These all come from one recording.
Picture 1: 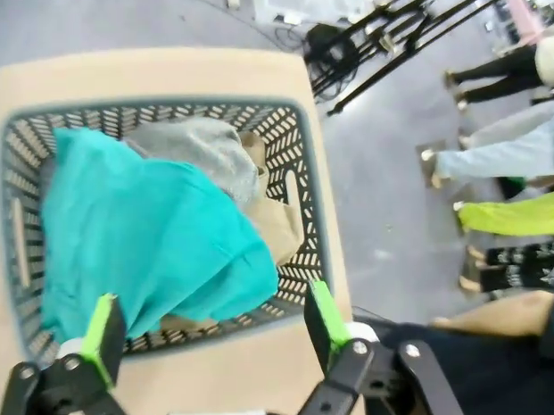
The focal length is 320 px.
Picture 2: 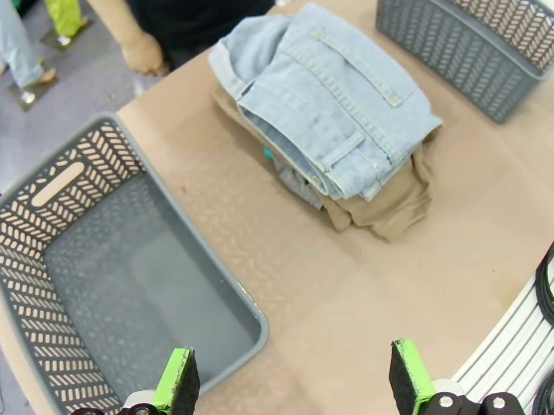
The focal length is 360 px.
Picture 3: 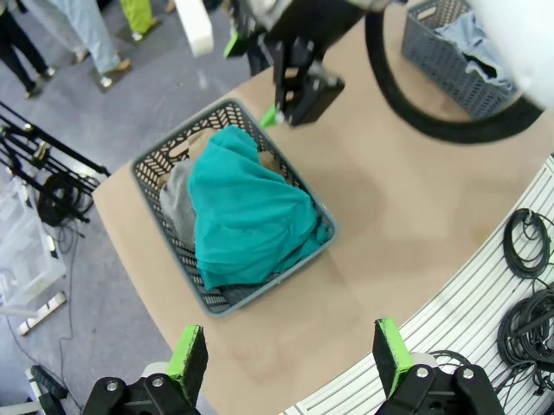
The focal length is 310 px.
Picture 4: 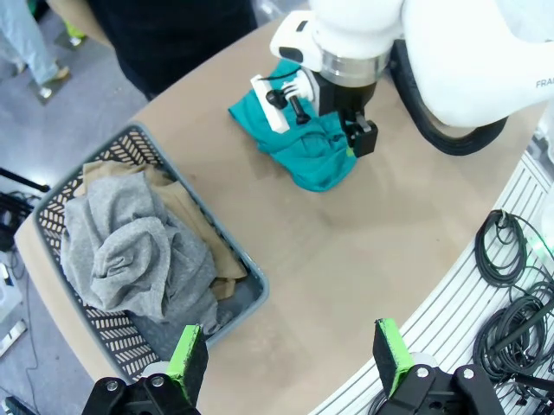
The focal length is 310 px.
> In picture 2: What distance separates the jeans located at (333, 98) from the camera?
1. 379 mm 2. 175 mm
1
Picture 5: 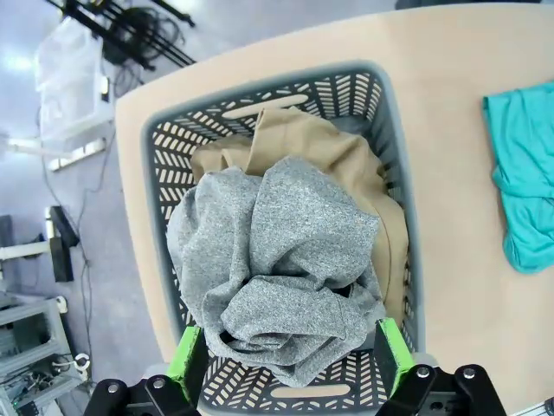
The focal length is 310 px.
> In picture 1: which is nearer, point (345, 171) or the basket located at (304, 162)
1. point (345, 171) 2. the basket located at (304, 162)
2
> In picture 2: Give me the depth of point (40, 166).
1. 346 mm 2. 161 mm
1
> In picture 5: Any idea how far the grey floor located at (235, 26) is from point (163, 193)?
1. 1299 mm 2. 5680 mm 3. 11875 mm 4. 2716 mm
1
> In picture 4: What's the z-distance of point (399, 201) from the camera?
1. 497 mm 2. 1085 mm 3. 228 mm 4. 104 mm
1
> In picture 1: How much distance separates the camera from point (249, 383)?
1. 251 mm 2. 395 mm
2
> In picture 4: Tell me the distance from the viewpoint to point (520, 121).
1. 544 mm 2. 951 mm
1
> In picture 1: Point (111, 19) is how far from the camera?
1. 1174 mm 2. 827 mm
1
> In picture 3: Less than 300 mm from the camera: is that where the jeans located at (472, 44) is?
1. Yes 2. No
2
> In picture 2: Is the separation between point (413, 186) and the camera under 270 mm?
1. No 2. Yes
1
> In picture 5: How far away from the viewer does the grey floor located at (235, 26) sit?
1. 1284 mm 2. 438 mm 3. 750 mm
1
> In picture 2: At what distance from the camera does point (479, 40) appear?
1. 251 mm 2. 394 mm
2
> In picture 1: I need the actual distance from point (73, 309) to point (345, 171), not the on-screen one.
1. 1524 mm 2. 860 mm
1
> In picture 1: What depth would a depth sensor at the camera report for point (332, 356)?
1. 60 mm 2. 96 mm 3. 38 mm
2
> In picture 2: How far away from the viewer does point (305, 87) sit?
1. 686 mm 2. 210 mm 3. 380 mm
3
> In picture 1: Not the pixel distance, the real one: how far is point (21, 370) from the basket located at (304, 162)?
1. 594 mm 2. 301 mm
2
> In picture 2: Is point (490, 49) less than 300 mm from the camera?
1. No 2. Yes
1
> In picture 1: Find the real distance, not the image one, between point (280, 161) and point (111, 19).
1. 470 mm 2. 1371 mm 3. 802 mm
2
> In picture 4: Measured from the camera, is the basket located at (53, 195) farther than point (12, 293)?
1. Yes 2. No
2
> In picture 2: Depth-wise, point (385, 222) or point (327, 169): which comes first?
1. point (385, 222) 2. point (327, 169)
2
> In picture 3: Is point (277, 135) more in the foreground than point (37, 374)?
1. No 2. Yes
2
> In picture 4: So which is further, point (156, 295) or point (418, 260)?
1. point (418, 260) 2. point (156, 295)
1
